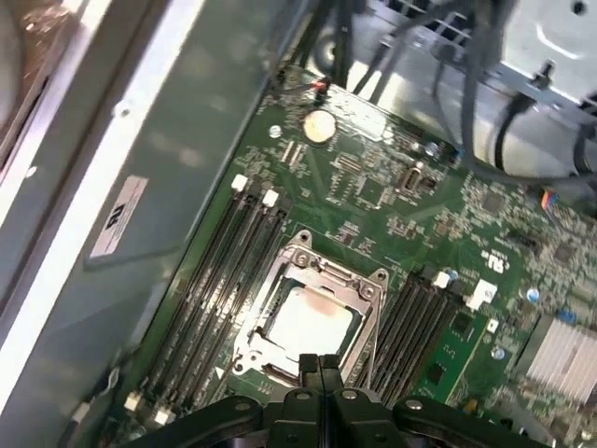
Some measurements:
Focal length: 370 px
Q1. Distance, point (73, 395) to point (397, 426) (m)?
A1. The real-world distance between point (73, 395) and point (397, 426) is approximately 0.152 metres.

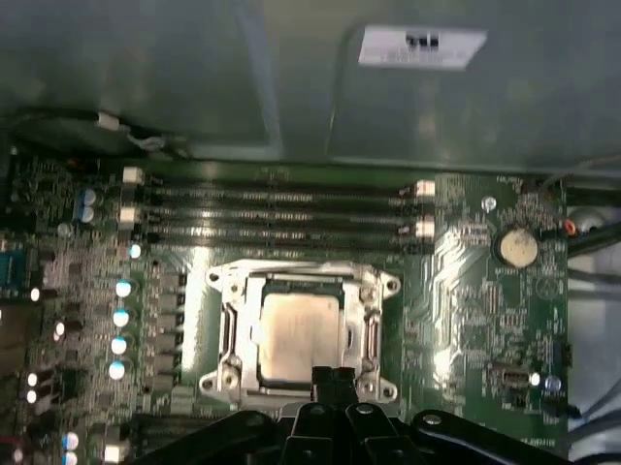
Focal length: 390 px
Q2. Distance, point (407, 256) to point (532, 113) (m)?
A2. The real-world distance between point (407, 256) and point (532, 113) is approximately 0.094 metres.

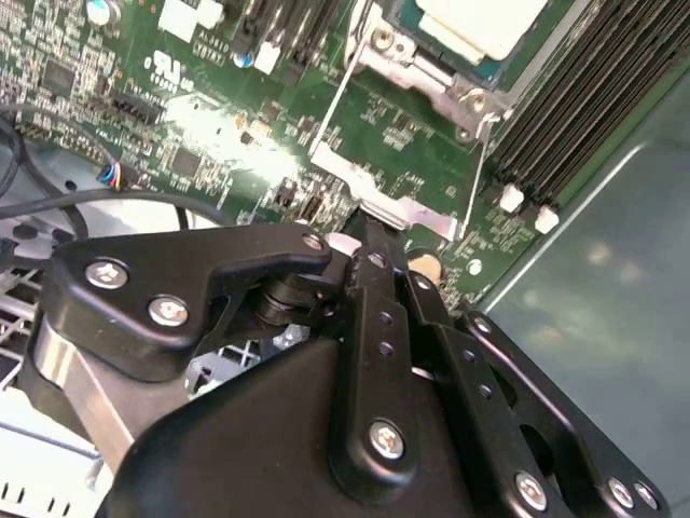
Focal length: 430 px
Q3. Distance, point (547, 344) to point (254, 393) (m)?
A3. The real-world distance between point (547, 344) and point (254, 393) is approximately 0.184 metres.

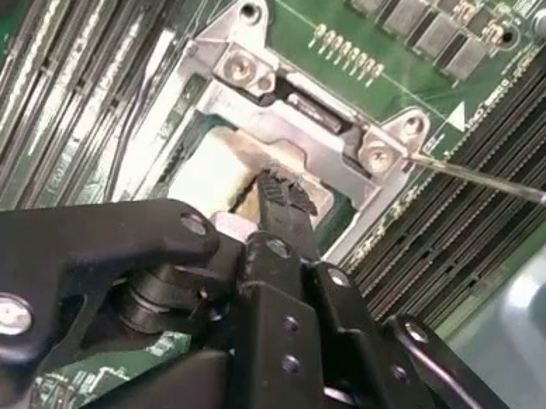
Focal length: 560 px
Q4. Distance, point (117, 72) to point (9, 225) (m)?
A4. The real-world distance between point (117, 72) and point (9, 225) is approximately 0.081 metres.

